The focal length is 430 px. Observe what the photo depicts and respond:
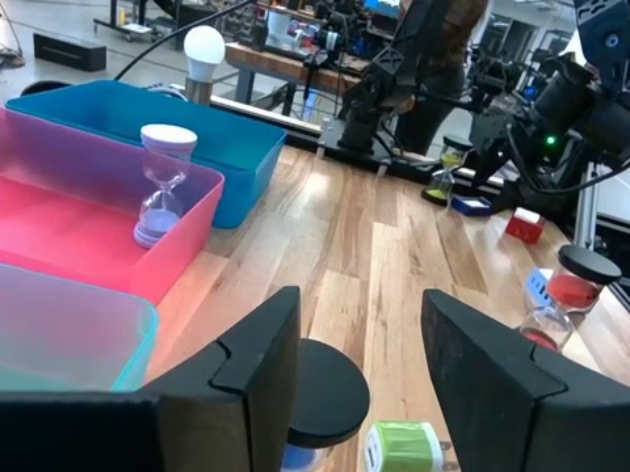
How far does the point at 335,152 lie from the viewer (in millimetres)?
744

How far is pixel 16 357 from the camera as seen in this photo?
24.7cm

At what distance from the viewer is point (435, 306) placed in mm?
93

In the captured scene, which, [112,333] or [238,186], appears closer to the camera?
[112,333]

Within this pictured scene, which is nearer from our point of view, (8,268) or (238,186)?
(8,268)

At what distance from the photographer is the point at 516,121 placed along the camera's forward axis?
22.26 inches

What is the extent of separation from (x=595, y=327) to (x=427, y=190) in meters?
0.307

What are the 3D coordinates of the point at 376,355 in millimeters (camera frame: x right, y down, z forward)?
(46, 91, 320)

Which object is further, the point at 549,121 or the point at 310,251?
the point at 549,121

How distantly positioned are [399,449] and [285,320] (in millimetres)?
187

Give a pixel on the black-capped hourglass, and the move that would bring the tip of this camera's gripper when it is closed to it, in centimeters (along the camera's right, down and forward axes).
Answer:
[326,399], offset (-0.8, 3.9, 4.3)

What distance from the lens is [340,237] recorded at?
48.9 cm

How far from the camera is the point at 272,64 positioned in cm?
179.0

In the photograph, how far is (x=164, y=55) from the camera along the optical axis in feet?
12.154

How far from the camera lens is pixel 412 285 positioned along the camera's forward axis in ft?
1.422

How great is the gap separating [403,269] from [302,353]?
0.307 metres

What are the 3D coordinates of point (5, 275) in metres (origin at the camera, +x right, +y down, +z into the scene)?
(-0.164, 0.021, 0.225)

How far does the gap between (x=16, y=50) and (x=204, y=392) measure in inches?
167.22
